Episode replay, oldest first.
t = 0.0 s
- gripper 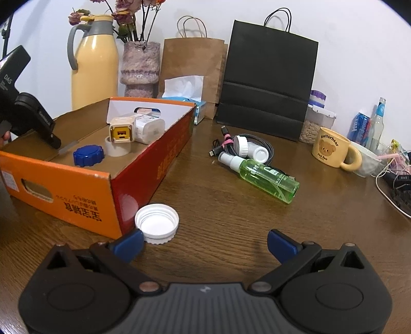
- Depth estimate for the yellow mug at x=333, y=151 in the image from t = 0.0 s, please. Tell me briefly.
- 39.0 cm.
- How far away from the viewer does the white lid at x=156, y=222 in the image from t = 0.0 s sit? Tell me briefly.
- 16.9 cm from the camera.
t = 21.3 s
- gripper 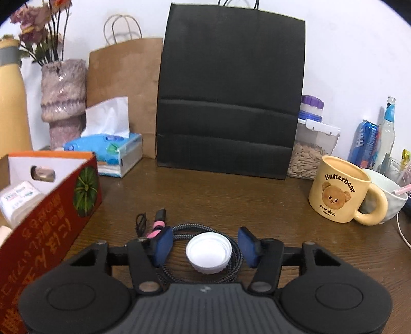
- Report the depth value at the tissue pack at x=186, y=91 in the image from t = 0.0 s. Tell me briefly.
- Approximately 50.4 cm.
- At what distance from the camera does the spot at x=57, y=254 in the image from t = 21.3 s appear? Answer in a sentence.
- The camera is 13.6 cm from the spot at x=57, y=254 in the image from t = 21.3 s.
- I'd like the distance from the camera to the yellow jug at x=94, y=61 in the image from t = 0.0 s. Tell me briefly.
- Roughly 34.0 cm.
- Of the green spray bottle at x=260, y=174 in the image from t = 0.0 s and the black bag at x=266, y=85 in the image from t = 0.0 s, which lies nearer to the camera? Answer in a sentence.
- It's the green spray bottle.
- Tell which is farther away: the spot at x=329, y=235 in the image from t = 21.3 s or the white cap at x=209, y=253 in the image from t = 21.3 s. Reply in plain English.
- Probably the spot at x=329, y=235 in the image from t = 21.3 s.
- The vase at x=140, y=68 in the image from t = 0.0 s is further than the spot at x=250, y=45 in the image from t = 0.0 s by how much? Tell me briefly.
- Estimated 7.1 cm.
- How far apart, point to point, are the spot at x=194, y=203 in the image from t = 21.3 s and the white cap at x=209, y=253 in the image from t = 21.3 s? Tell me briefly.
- Roughly 11.2 cm in a straight line.
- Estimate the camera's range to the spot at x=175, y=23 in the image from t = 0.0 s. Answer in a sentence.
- That's 48.6 cm.
